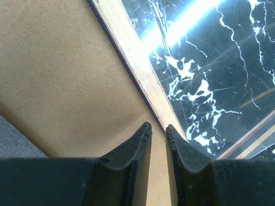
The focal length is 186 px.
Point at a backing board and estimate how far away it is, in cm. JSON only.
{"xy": [46, 64], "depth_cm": 12.1}
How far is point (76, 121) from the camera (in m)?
0.14
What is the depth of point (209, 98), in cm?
21.0
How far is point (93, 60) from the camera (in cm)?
13.3
